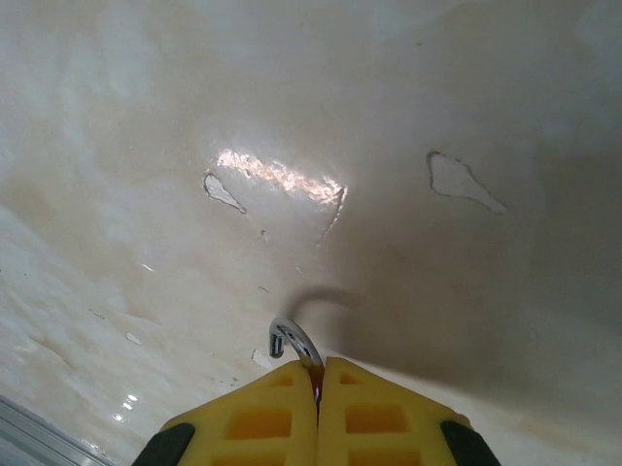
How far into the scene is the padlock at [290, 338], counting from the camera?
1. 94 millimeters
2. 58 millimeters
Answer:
1. 94 millimeters
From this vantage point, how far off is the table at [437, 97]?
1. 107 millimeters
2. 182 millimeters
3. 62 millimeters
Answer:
3. 62 millimeters
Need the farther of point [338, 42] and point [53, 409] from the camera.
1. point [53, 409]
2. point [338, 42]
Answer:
1. point [53, 409]
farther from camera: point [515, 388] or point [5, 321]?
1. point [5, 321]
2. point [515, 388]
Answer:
1. point [5, 321]
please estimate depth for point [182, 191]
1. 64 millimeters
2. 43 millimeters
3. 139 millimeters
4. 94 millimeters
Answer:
4. 94 millimeters
